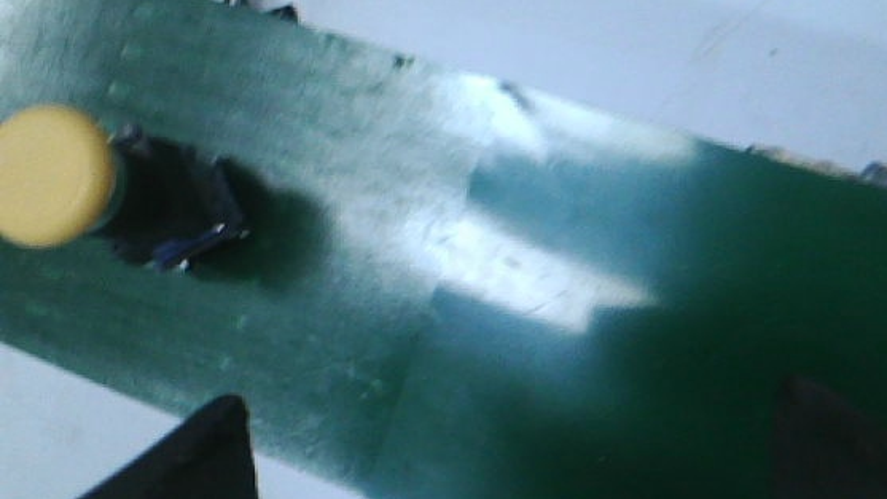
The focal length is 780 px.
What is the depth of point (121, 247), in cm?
23.0
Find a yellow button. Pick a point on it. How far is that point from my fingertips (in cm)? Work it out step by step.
Where the fingertips would meet: at (519, 447), depth ≈ 11.7 cm
Yellow button: at (58, 165), depth ≈ 19.4 cm
Ahead = object depth − fingertip depth = 19.4 − 11.7 = 7.7 cm
Right of the fingertips ≈ -11.3 cm
Down from the fingertips ≈ -4.9 cm
Distance = √(ahead² + right² + down²) = √(7.7² + (-11.3)² + (-4.9)²) = 14.5 cm
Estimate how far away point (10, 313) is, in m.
0.282
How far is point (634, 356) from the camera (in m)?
0.240
